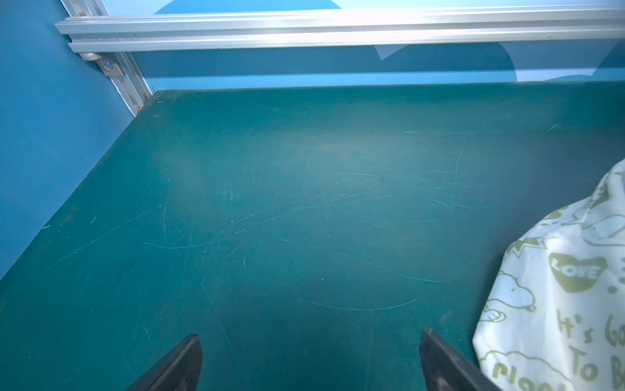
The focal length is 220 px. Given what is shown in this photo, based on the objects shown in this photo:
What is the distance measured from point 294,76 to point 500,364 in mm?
386

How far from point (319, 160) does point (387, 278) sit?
141 millimetres

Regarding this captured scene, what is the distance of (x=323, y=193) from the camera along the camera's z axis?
0.734 ft

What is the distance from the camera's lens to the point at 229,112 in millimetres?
318

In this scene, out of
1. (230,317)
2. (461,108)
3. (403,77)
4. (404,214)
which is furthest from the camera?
(403,77)

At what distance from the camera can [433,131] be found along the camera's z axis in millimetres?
280

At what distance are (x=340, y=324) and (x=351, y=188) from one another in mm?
122

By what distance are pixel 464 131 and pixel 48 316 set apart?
0.446 m

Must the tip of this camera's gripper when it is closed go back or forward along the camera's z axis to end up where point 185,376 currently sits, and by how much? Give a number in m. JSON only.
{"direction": "back", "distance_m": 0.020}

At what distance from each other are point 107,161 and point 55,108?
0.080 meters

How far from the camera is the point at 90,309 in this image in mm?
165

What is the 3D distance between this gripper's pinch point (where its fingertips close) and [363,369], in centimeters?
7.0

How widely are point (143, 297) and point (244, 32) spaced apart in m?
0.303

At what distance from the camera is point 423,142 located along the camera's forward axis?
0.268 meters

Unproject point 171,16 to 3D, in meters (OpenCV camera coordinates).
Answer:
(-0.174, -0.239, 0.281)

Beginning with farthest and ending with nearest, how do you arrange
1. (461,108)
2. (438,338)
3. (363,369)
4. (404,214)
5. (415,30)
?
1. (461,108)
2. (415,30)
3. (404,214)
4. (363,369)
5. (438,338)

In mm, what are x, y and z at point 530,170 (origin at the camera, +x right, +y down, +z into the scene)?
(242, -45, 237)

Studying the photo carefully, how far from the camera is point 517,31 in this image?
0.883ft

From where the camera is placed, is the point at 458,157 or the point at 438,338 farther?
the point at 458,157

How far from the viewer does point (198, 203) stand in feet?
0.725

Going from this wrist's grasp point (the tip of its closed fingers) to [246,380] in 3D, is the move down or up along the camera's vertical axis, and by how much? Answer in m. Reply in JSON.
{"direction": "down", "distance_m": 0.045}

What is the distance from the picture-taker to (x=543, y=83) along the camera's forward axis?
0.350 m

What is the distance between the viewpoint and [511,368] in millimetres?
123

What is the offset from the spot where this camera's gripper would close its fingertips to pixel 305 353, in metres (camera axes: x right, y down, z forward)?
(0.000, 0.034, 0.051)

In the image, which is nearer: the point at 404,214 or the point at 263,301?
the point at 263,301

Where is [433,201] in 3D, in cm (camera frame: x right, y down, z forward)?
(12.4, -1.3, 21.5)

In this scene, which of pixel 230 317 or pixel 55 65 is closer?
pixel 230 317
